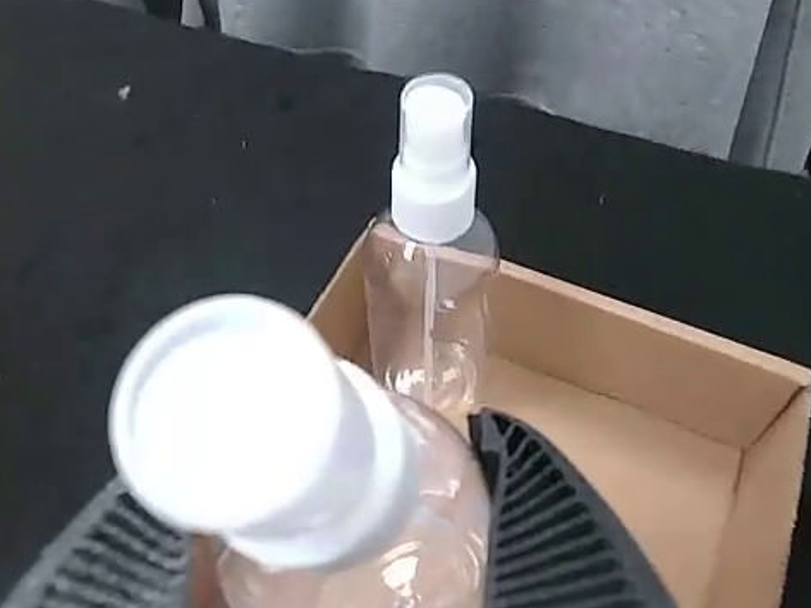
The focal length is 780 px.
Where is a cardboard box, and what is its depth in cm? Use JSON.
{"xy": [684, 423], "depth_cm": 28.5}
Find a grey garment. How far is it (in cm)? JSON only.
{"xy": [677, 23], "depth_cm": 48.0}
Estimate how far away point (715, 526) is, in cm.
26.8
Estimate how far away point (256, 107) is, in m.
0.386
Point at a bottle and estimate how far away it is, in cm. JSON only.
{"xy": [430, 248], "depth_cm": 22.1}
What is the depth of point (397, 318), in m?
0.250
